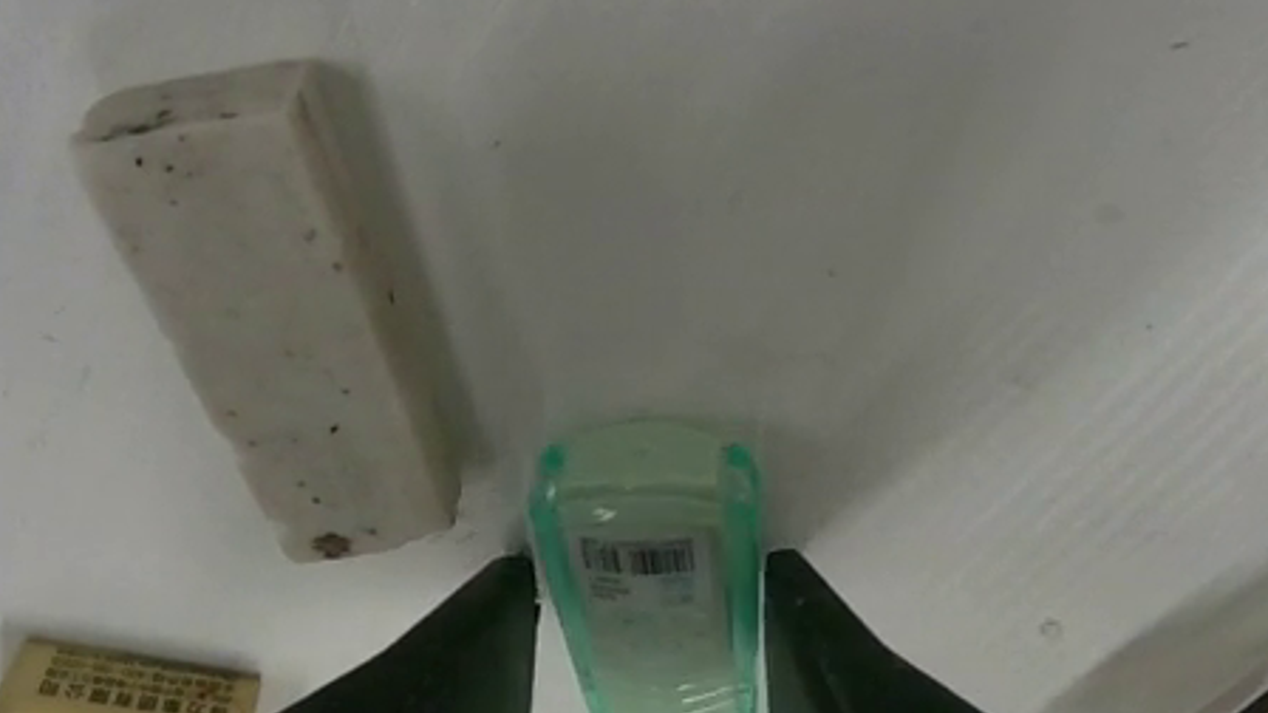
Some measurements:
Please say whether the white eraser block seen at <273, 295> is narrow enough for gripper fingers that open to 1 cm. Write 1 for yes and 0 for no.
Answer:
0
Say right or left: which way should the white eraser block seen at <273, 295> move to be centred horizontally in this photo?
Answer:
Right
